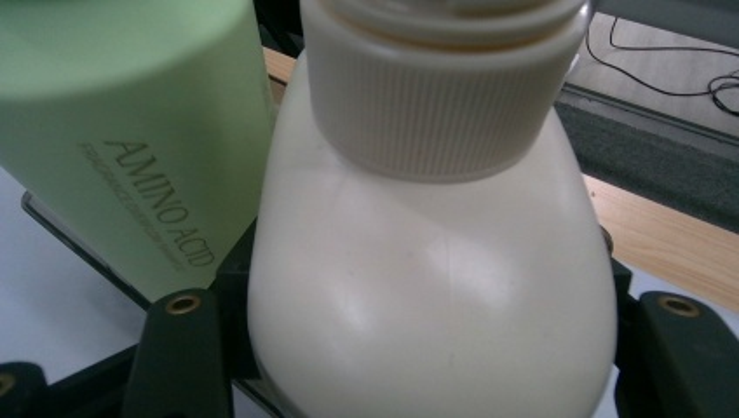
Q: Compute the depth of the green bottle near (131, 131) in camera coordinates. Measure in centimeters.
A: 8.5 centimeters
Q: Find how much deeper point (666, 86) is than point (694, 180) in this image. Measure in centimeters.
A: 28.3 centimeters
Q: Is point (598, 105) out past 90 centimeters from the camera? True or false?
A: true
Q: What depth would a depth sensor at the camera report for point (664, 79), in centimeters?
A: 147.8 centimeters
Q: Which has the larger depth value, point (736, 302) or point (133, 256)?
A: point (736, 302)
